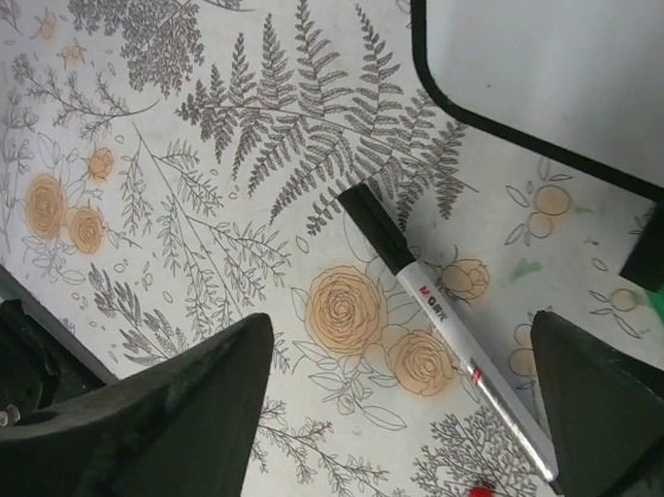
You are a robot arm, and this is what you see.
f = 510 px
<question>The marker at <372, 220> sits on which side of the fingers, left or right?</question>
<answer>left</answer>
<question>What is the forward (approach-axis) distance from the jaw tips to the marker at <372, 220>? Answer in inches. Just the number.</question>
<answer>2.5</answer>
